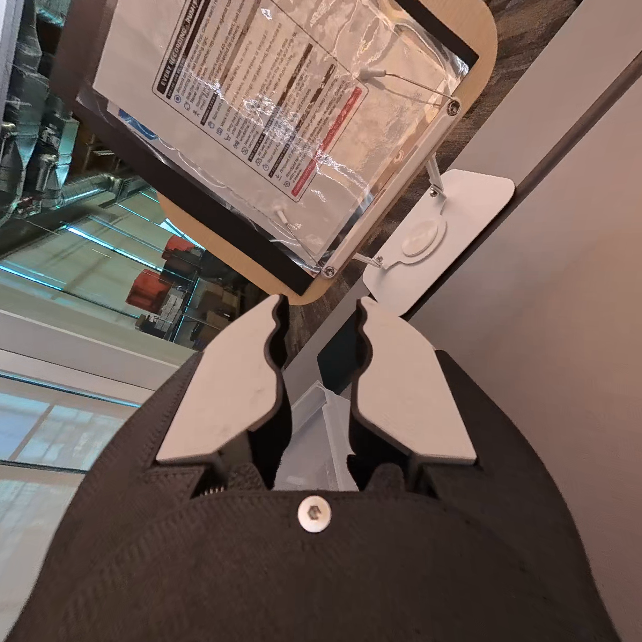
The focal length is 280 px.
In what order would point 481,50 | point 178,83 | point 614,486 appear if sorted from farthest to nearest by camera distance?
point 178,83
point 481,50
point 614,486

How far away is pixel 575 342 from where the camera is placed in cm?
22.5

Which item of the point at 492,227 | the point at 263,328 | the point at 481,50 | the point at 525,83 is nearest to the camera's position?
the point at 263,328

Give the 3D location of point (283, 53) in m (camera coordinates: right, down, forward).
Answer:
(-0.035, -0.254, 0.264)

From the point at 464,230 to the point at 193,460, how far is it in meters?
0.402

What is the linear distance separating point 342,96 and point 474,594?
34.8 cm

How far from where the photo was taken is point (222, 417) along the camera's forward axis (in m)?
0.072

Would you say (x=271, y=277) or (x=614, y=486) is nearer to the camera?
(x=614, y=486)

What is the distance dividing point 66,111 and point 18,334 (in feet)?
8.139

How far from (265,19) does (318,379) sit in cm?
46.2

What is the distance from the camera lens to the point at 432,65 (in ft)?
0.836

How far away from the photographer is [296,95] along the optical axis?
27.6cm

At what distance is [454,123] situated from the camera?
26.8cm

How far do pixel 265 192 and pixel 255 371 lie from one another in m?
0.282

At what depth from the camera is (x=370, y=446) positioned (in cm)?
7.1

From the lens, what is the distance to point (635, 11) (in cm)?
30.0

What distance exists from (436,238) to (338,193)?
0.570 feet

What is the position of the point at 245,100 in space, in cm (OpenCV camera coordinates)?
(-7.6, -22.2, 28.1)

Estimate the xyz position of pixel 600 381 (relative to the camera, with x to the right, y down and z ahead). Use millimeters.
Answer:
(205, 44, 204)

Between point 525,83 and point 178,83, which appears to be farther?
point 525,83

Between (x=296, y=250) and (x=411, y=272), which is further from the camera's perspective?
(x=411, y=272)

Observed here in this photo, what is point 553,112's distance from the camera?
332 mm

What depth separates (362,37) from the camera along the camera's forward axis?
10.01 inches
